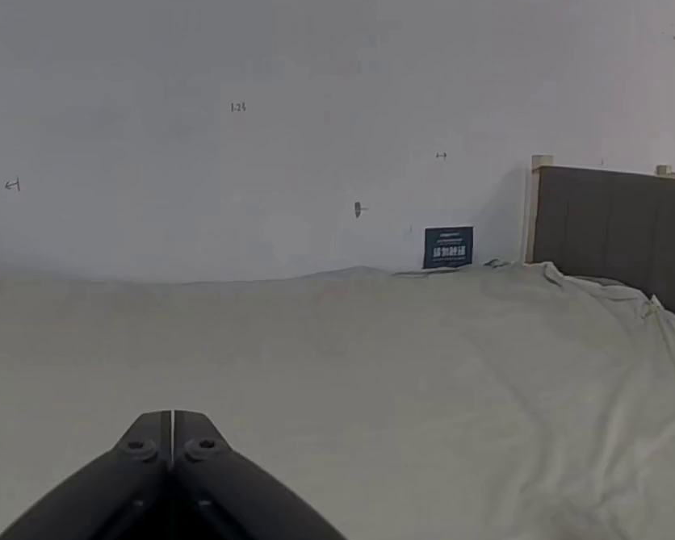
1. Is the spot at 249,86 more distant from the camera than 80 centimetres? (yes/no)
yes
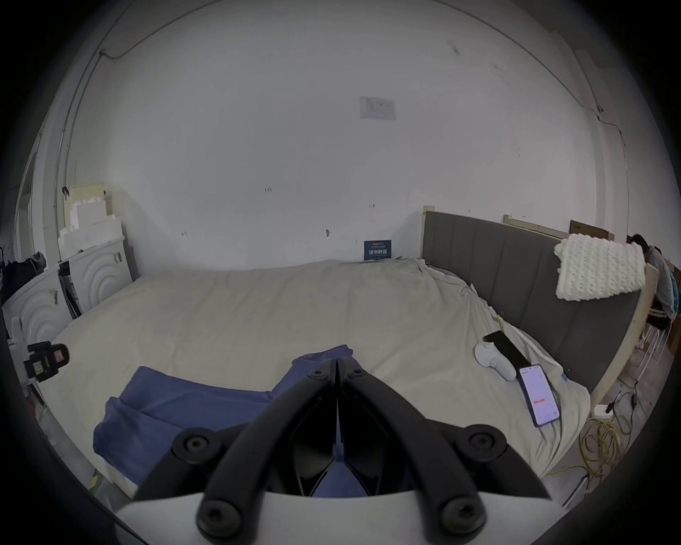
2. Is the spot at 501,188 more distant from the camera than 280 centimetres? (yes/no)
no
